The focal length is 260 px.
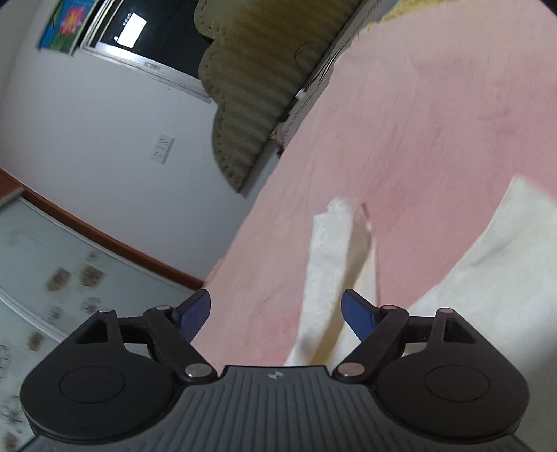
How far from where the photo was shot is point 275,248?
1.634ft

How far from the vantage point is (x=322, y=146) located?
1.599 ft

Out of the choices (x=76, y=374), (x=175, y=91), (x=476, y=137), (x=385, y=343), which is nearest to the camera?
(x=76, y=374)

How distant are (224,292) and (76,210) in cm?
151.4

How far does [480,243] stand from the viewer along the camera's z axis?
13.1 centimetres

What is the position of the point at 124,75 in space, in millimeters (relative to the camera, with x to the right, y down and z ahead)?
(-949, -983, 1152)

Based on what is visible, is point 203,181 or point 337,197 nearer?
point 337,197

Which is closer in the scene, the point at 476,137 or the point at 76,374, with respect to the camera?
the point at 76,374

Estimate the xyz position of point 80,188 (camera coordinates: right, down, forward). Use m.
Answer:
(-1.358, -0.333, 1.374)

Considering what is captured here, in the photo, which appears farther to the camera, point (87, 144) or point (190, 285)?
point (190, 285)

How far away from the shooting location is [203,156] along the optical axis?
1.422 meters

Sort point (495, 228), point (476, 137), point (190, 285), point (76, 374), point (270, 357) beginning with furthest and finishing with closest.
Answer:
point (190, 285) > point (270, 357) > point (476, 137) > point (495, 228) > point (76, 374)

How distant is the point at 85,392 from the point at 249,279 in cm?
53.3

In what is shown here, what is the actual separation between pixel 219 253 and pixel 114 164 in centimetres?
92.3

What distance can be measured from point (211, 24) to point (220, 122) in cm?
62.8

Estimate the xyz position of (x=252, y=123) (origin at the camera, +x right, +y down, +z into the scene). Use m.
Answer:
(-0.154, -0.627, 1.339)

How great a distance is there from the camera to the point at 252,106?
51.12 inches

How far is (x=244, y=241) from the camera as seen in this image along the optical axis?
733mm

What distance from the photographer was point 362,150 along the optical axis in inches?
13.78

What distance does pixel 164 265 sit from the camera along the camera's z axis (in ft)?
5.483

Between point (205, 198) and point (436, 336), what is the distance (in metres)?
1.559

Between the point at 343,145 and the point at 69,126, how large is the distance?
5.935 ft

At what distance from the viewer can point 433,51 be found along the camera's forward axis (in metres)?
0.254
